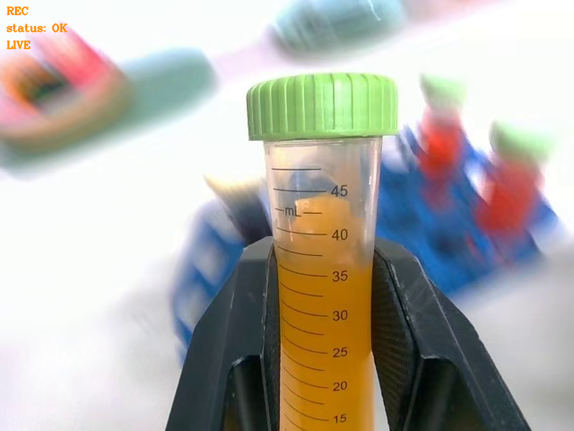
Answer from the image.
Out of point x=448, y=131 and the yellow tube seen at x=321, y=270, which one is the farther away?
Point x=448, y=131
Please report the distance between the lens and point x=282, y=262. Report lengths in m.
~0.084 metres
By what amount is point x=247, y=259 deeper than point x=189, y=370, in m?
~0.025 metres
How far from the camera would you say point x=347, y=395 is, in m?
~0.087 metres
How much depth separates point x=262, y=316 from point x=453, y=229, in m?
~0.159 metres
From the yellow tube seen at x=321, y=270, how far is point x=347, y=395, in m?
~0.034 metres
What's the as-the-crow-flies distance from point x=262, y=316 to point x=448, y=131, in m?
~0.203 metres
